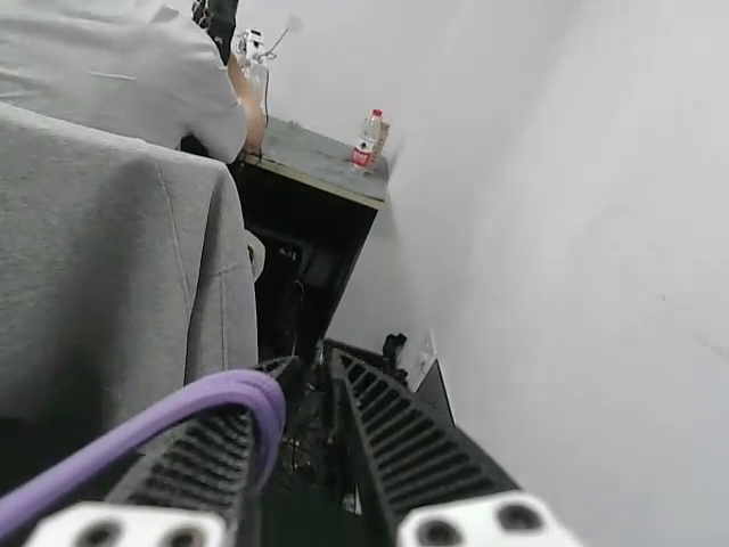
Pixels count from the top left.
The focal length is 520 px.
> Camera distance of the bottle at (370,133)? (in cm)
It's 192.6 cm away.
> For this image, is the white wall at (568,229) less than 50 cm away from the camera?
no
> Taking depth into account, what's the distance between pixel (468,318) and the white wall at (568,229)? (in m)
~0.439 m
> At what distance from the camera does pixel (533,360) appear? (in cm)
I'd say 101.5 cm.
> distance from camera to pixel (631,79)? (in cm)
It's about 92.2 cm away.
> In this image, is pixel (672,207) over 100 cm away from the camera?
no
